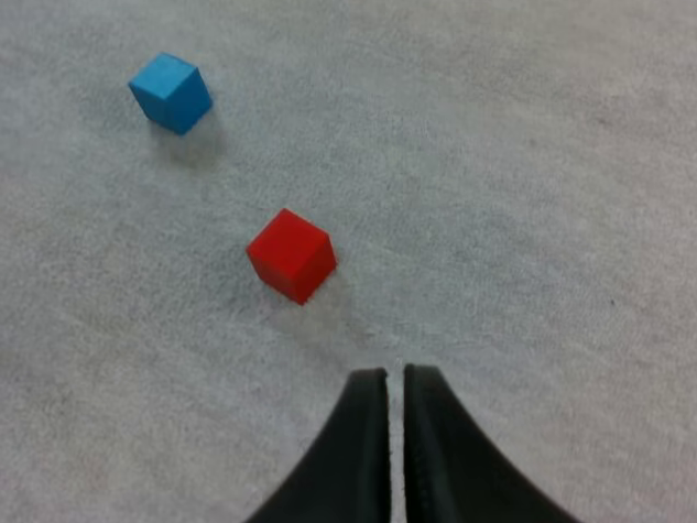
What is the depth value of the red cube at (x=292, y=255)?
16.6 inches

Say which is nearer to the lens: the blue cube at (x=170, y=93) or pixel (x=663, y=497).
pixel (x=663, y=497)

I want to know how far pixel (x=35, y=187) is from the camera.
21.2 inches

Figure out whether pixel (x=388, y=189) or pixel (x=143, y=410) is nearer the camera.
pixel (x=143, y=410)

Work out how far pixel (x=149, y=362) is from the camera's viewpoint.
17.2 inches

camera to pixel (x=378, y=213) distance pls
18.8 inches

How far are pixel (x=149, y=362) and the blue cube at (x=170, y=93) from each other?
8.2 inches

